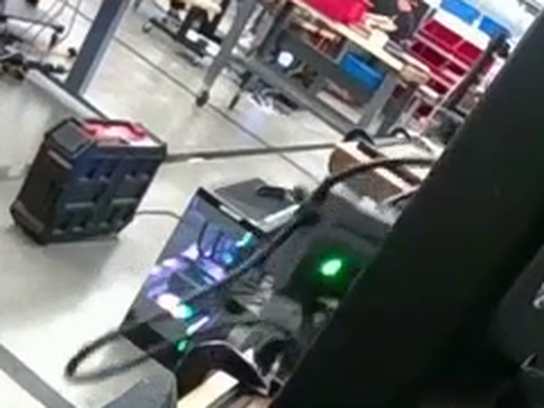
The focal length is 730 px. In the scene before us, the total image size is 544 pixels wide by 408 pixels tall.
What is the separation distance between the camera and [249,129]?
14.717 ft

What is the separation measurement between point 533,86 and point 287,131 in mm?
4586

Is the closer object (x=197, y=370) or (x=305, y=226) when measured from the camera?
(x=305, y=226)

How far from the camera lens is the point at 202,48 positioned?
17.142 feet

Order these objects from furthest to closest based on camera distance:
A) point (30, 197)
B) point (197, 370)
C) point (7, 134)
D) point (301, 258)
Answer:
point (7, 134), point (30, 197), point (197, 370), point (301, 258)

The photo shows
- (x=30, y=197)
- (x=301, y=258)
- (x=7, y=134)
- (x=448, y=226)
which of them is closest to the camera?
(x=448, y=226)

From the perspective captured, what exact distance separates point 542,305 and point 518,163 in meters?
0.02

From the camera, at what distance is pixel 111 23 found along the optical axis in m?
3.50

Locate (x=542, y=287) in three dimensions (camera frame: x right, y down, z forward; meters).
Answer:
(0.035, 0.011, 0.094)

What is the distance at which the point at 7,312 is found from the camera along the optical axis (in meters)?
1.91

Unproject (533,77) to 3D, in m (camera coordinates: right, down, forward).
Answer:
(0.029, -0.014, 0.082)

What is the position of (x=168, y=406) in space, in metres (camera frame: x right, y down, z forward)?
(-0.013, 0.026, 0.092)

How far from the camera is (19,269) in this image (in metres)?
2.10

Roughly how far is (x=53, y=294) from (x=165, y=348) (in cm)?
35.9

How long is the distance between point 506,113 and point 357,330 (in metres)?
0.03

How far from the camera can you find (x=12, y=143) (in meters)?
2.80

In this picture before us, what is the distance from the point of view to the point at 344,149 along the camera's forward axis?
1711 mm

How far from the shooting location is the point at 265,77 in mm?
4635

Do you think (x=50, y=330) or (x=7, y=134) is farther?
(x=7, y=134)

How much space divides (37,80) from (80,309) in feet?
5.97

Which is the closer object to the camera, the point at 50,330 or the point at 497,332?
the point at 497,332

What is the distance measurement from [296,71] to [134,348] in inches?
115.92

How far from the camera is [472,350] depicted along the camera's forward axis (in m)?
0.09
